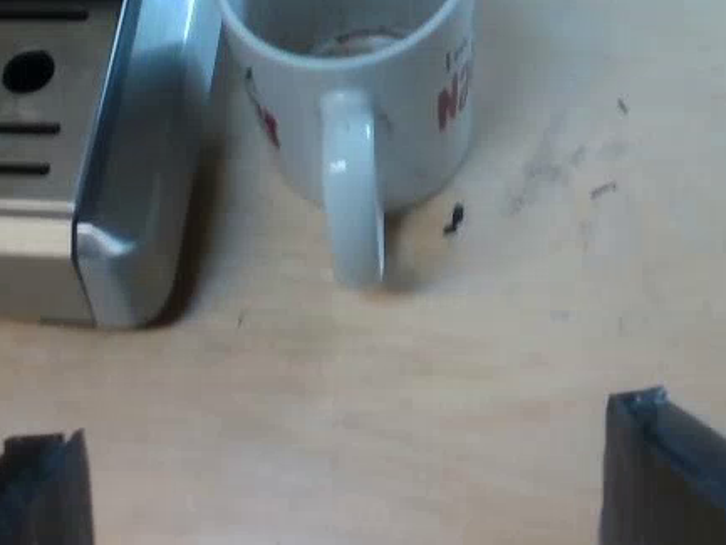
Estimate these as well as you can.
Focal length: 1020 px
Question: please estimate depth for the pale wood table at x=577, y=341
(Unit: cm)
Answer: About 36.2 cm.

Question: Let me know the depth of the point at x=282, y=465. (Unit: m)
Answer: About 0.351 m.

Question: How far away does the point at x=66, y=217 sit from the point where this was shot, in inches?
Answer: About 13.2 in.

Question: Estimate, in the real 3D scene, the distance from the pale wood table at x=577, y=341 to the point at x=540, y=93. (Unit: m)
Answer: About 0.105 m.

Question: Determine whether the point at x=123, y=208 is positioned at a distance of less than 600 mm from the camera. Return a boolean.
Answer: True

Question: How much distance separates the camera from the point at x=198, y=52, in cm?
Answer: About 37.7 cm.

